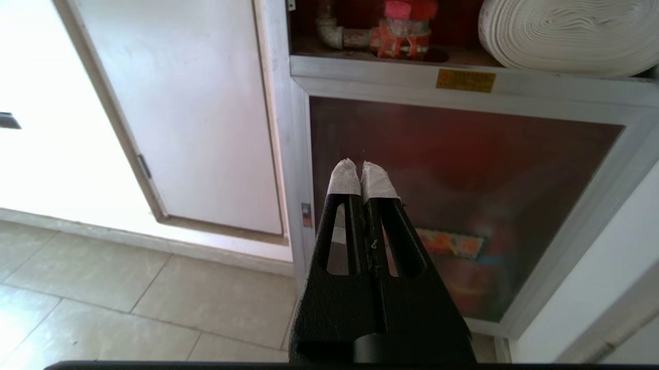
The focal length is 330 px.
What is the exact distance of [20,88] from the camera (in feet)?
3.402

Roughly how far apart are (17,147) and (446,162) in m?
1.506

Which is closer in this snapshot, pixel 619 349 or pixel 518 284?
pixel 619 349

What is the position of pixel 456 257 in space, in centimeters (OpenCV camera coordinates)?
(31.2, 17.8, 82.6)

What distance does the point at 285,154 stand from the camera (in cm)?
74.2

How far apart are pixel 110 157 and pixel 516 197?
1248 millimetres

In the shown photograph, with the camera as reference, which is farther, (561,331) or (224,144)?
(224,144)

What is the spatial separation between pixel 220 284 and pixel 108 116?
2.372 feet

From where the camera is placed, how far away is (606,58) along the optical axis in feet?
1.668

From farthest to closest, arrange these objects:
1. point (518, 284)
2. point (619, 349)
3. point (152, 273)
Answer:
point (152, 273)
point (518, 284)
point (619, 349)

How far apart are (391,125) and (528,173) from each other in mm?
278

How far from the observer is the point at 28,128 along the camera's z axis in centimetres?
115.0

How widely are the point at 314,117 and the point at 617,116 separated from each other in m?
0.514

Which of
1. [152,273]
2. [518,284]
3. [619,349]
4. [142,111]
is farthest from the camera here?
[152,273]

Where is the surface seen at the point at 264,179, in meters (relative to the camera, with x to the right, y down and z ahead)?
(-0.217, -0.022, 1.098)

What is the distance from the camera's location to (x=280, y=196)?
113.0 cm

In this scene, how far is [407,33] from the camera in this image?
576 mm

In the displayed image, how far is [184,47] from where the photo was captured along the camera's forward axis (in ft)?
2.833

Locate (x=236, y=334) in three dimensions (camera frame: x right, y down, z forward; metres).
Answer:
(-0.334, 0.526, 1.174)

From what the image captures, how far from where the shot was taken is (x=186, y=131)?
1.044 meters

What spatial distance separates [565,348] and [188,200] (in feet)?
3.998

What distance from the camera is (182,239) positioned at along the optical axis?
1.382 meters

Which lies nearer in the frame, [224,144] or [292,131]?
[292,131]
